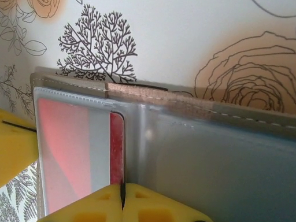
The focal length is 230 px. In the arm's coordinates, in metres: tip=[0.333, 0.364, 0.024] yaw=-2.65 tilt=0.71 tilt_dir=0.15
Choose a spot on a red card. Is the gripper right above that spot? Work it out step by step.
Red card: pixel (117, 145)
Going straight down, the gripper lands at: (135, 185)
Error right in the image: about -0.003 m
Error up in the image: about 0.022 m
Image right, in the arm's axes = (cos(yaw), sin(yaw)) = (cos(-2.65), sin(-2.65)) = (-0.882, -0.472)
Image up, in the arm's axes = (-sin(yaw), cos(yaw)) = (0.472, -0.882)
Move = error right * image right + error up * image up = -0.003 * (-0.882, -0.472) + 0.022 * (0.472, -0.882) = (0.013, -0.018) m
Target = tip + move = (0.333, 0.364) + (0.013, -0.018) = (0.346, 0.346) m
Length of the move = sqrt(0.013^2 + (-0.018)^2) = 0.022 m
Lined up (within 0.02 m)? 0.022 >= 0.02, so no
